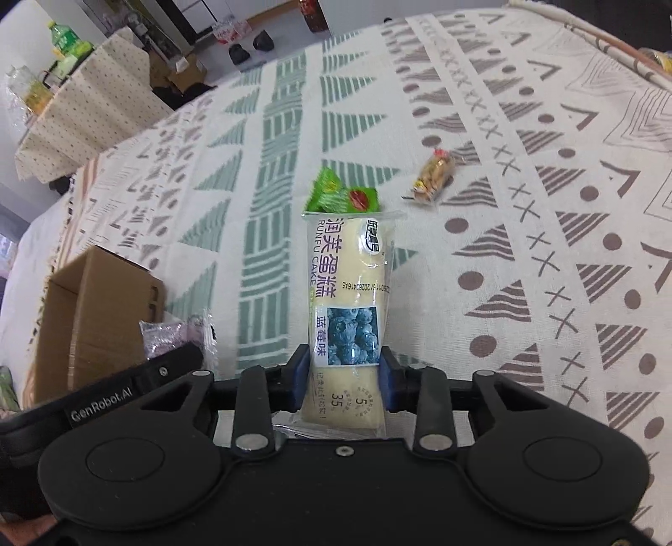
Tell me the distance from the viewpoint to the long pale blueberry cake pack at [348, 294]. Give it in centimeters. It's roughly 13.9 centimeters from the lens.
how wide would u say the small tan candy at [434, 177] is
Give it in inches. It measures about 0.9 inches.
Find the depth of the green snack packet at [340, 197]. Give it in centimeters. I'd estimate 23.9 centimeters.
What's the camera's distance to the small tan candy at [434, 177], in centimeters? 23.2 centimeters, roughly.
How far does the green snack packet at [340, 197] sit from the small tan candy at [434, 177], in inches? About 3.0 inches.
